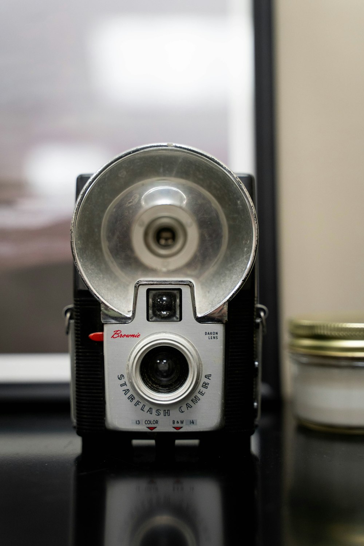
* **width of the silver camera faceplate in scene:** 5 cm
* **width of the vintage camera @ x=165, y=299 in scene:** 8 cm
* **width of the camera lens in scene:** 2 cm
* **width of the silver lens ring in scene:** 3 cm
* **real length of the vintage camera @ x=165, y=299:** 13 cm
